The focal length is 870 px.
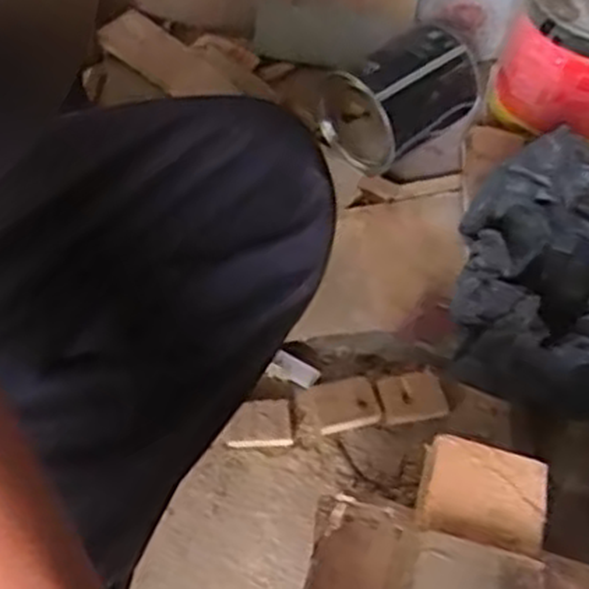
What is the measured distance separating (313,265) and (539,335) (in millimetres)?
223

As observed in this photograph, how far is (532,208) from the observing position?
27.55 inches

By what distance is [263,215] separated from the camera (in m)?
0.433

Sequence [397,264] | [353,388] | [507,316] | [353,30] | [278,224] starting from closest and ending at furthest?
[278,224]
[507,316]
[353,388]
[397,264]
[353,30]

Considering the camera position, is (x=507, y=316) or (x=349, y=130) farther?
(x=349, y=130)

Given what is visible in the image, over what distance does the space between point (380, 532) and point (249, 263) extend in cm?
15.5

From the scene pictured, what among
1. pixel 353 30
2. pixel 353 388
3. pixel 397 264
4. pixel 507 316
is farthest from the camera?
pixel 353 30

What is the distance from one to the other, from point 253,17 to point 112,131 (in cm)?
51.4

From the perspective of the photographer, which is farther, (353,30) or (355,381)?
(353,30)

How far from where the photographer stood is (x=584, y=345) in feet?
2.036

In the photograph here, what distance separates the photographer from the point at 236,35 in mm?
937

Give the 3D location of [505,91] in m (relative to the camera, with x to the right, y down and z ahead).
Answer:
(0.226, -0.218, 0.933)

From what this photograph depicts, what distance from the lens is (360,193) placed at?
861 mm

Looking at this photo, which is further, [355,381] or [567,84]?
[567,84]

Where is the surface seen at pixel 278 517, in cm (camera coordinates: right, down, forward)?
(-1.3, 17.3, 67.5)

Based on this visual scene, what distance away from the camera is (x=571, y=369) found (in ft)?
2.048

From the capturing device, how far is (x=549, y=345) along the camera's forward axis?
611mm

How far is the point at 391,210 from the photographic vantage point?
0.850m

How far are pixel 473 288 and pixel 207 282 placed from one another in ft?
0.909

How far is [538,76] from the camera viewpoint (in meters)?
0.879

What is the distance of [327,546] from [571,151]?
1.275 feet

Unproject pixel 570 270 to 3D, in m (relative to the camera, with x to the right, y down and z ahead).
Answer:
(0.225, -0.020, 0.714)

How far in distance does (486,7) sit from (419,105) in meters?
0.233
